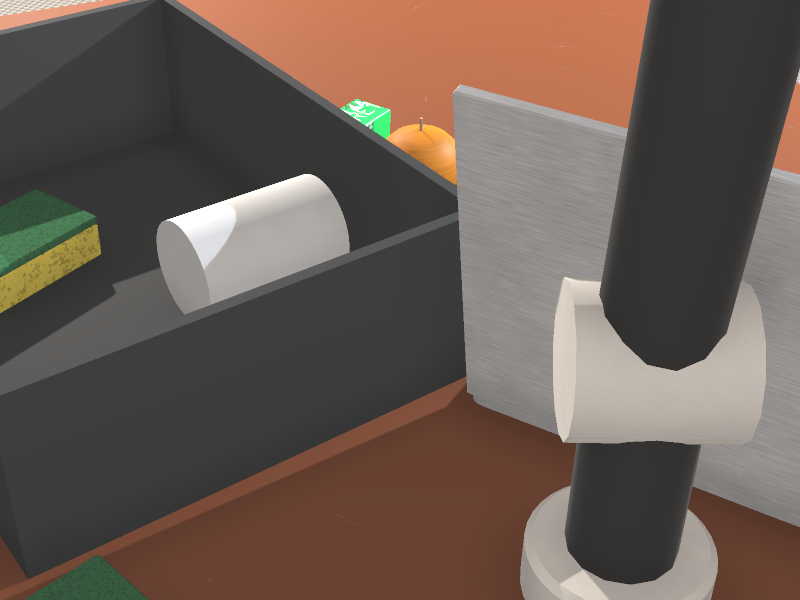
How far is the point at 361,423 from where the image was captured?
2.435 ft

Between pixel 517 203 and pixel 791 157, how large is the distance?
48.2 cm

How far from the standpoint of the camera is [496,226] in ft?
2.130

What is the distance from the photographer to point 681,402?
0.523 m

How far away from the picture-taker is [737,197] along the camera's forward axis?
1.509 ft

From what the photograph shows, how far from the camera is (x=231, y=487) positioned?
2.288 ft

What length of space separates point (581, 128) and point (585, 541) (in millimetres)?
197

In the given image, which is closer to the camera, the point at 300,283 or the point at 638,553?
the point at 638,553

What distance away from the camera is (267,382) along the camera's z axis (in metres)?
0.676

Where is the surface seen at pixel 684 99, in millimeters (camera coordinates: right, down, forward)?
(100, -70, 435)

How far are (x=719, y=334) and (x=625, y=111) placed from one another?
60.6 cm

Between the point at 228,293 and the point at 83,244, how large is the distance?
0.152 meters

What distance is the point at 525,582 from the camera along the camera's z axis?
62.5 cm

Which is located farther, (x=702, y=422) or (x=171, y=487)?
(x=171, y=487)

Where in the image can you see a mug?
(250, 241)

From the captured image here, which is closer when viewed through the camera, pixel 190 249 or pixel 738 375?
pixel 738 375

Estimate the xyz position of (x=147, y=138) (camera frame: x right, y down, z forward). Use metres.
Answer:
(-0.208, -0.133, 1.025)

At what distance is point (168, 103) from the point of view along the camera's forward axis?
1.021m
